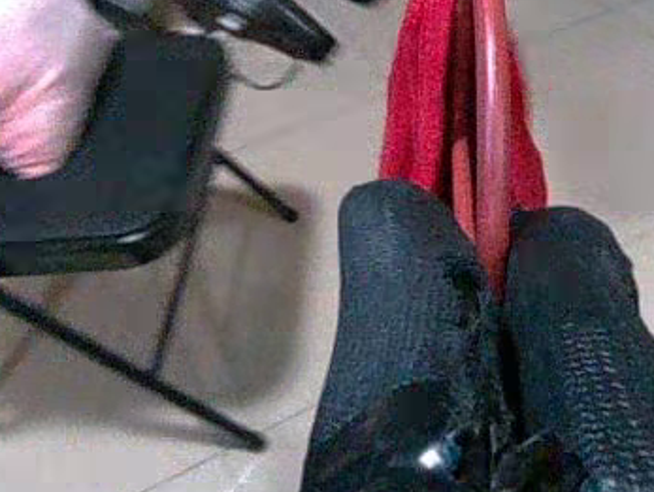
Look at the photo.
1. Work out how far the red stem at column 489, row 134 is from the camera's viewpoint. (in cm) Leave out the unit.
8.9
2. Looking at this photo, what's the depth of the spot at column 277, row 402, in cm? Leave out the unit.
108.2
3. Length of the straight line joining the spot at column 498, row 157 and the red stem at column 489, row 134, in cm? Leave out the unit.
0.3
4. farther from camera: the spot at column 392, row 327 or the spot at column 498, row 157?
spot at column 498, row 157
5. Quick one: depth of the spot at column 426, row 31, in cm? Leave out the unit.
11.5
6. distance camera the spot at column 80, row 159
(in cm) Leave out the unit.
90.3
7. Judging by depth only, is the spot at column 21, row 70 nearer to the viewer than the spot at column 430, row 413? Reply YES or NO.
NO
